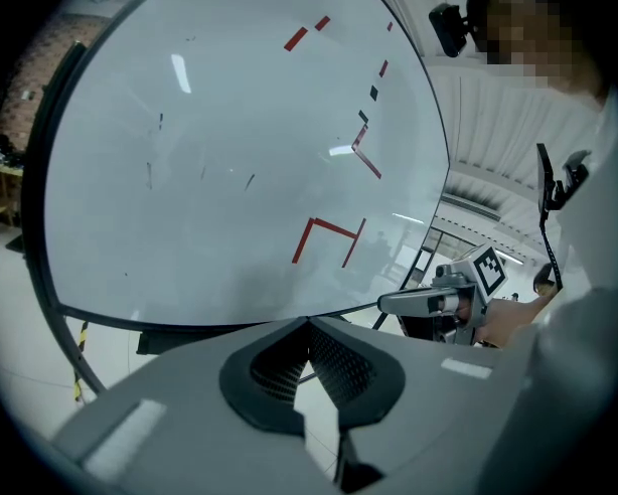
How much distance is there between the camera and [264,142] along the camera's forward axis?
157mm

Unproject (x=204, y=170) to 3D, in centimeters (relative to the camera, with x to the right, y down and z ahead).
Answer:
(-11.2, -8.3, 13.4)

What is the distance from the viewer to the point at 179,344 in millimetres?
158

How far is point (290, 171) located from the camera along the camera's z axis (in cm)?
19.1

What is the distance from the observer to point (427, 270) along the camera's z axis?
14.050 ft

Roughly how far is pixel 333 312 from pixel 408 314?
0.27 metres

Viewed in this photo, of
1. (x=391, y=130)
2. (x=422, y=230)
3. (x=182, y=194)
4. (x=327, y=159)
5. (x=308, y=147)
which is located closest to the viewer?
(x=182, y=194)

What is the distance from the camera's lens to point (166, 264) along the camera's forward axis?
14.3 cm

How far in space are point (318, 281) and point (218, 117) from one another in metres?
0.31

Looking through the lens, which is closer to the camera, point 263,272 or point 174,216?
point 174,216

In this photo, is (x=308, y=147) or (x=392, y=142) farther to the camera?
(x=392, y=142)

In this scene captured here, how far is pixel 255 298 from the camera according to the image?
9.42 inches

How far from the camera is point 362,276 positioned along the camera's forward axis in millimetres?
433

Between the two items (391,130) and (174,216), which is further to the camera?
(391,130)

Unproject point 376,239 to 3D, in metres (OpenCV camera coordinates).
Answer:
(0.187, -0.021, 0.399)

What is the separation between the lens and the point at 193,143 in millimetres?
116

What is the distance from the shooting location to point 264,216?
0.20 meters

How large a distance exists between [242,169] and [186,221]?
8.8 centimetres

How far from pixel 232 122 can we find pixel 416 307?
310 mm

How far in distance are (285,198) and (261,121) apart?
4.07 inches

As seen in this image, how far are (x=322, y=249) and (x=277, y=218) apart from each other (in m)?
0.11

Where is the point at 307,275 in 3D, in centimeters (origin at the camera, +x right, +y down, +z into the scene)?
(-0.3, 5.4, 29.0)

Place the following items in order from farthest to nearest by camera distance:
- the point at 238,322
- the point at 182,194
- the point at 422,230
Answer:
the point at 422,230
the point at 238,322
the point at 182,194
